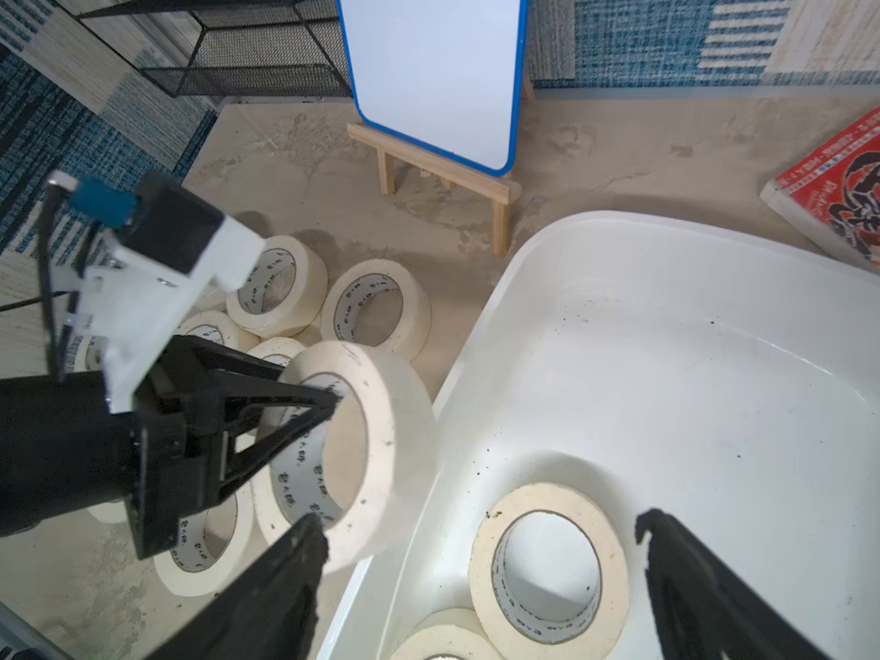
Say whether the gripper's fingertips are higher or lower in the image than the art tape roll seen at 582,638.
Higher.
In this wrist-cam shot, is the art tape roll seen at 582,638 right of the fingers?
Yes.
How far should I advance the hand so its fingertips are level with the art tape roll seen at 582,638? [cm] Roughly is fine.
8 cm.
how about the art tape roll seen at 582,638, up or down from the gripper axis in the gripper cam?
Down.
